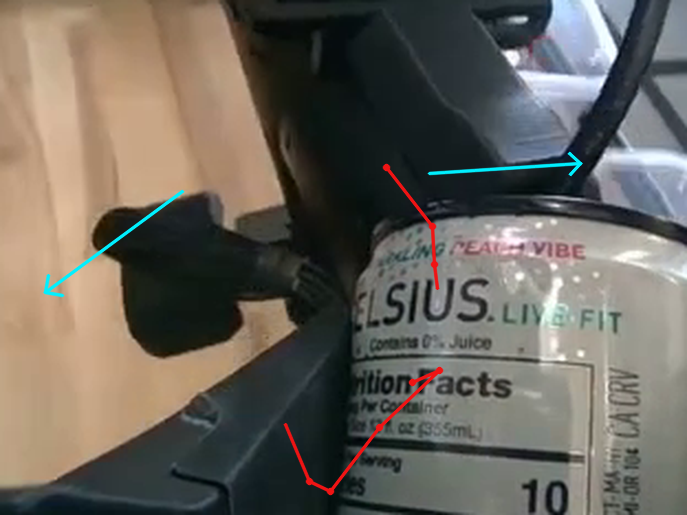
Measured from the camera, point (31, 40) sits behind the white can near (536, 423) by five hundred fifty millimetres.
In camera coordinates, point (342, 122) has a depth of one hundred forty-eight millimetres.
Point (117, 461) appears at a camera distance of sixty-eight millimetres.
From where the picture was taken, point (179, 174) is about five hundred seventy-two millimetres away.
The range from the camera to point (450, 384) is eighty-four millimetres.
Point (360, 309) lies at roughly one hundred two millimetres from the camera.
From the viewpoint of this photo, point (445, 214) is ninety-two millimetres away.
